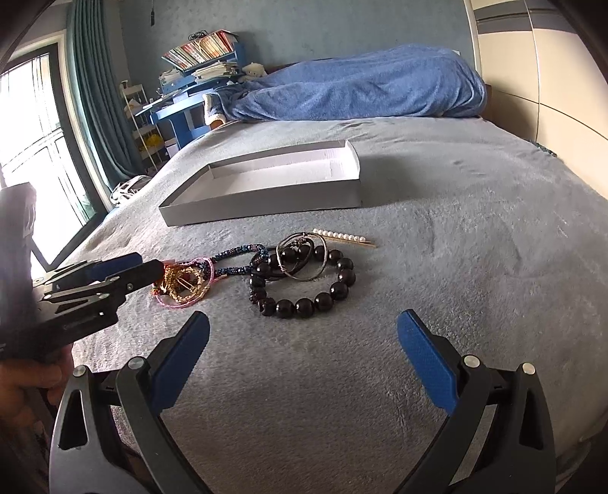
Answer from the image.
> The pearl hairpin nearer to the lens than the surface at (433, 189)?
yes
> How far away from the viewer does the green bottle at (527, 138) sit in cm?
not in frame
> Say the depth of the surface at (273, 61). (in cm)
139.6 centimeters
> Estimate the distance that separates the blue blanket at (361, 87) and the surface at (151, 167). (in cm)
198.5 centimeters
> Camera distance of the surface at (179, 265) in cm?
23.3 centimeters
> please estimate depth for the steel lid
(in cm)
can't see any steel lid
